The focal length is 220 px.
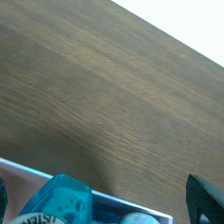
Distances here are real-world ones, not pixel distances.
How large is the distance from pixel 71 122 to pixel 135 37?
0.608ft

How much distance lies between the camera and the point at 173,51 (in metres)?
0.39

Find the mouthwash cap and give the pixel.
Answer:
(55,205)

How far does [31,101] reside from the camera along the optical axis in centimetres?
25.9

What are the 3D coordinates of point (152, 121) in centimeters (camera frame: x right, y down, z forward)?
(5.5, 1.4, 31.8)

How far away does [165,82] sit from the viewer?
0.35m

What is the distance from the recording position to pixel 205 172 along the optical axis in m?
0.32

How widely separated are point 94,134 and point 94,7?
8.23 inches

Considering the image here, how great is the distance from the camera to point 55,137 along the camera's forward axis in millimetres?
256

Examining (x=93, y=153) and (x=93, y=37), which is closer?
(x=93, y=153)

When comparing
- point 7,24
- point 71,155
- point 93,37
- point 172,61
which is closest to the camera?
point 71,155

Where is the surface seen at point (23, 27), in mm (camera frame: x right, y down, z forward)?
(-120, -114, 289)

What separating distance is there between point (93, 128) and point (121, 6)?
22.6 cm

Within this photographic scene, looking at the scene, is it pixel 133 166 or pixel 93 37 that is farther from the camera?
pixel 93 37

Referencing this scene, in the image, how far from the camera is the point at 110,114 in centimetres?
29.6

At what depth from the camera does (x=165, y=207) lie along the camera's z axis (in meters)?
0.28

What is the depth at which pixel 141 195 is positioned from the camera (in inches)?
10.81

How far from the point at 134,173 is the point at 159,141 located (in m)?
0.06
